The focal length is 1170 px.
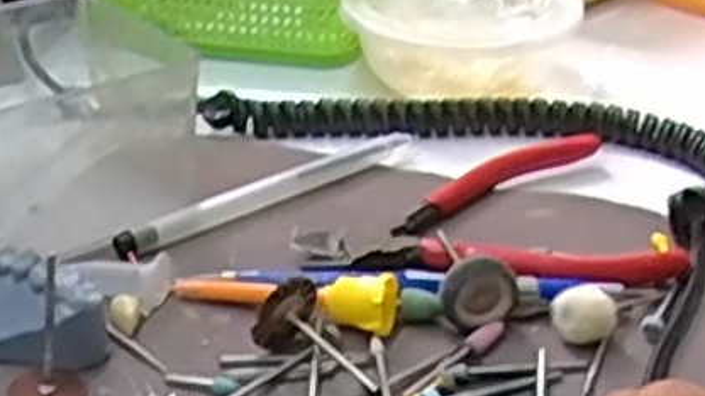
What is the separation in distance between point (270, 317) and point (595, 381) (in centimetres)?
9.6

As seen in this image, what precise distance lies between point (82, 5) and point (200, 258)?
12.0cm

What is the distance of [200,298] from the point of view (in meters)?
0.373

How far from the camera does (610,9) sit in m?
0.637

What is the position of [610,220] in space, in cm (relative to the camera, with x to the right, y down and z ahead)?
(9.5, 0.8, 42.3)

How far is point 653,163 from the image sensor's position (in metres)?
0.456

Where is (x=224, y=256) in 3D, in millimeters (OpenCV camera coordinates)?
(-43, 20, 398)

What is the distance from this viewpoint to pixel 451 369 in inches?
13.26

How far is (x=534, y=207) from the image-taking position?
0.426m

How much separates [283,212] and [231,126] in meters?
0.064

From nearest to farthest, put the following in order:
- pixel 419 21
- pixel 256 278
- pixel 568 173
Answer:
pixel 256 278 → pixel 568 173 → pixel 419 21

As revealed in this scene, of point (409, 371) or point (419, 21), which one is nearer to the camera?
point (409, 371)

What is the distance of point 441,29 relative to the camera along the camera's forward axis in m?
0.487

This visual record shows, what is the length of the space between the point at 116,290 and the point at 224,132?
0.120 meters

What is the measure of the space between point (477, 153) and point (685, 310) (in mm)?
130

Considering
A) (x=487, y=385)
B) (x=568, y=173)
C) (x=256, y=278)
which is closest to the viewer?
(x=487, y=385)

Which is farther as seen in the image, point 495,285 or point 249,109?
point 249,109

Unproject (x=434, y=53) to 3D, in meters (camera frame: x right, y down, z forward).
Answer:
(0.033, -0.059, 0.470)

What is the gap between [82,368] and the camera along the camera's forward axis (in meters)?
0.345

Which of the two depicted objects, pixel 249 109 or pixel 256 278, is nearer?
pixel 256 278

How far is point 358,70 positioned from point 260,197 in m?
0.127

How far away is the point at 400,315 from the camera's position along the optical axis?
36.5 cm

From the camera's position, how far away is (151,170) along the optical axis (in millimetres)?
425
